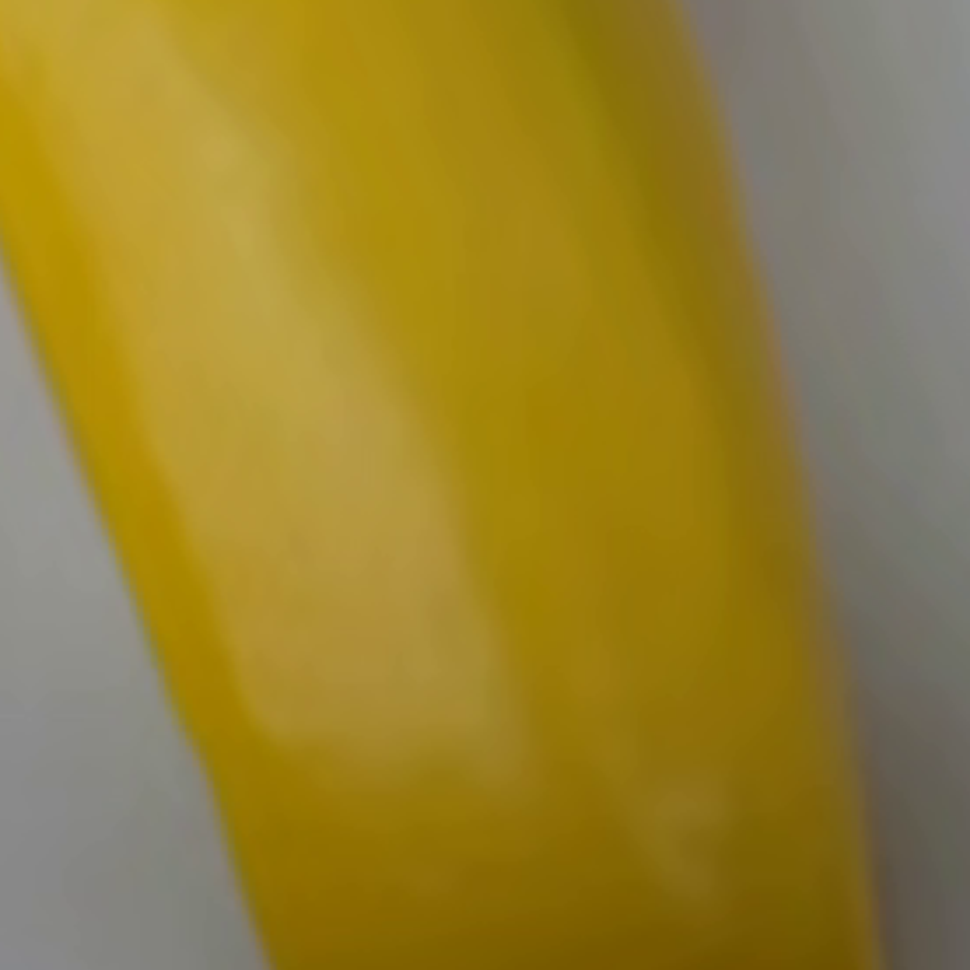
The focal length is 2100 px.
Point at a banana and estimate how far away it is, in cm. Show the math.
Location: (492, 576)
Opposite edges: (161, 673), (796, 473)
Apparent size = √((796 - 161)² + (673 - 473)²) = 666 px
True size ≈ 3.0 cm
Depth = focal length × true size / apparent size = 2100 × 3.0 / 666 = 9.5 cm
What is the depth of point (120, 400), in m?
0.089
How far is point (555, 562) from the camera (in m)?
0.087
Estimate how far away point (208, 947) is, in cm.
13.4
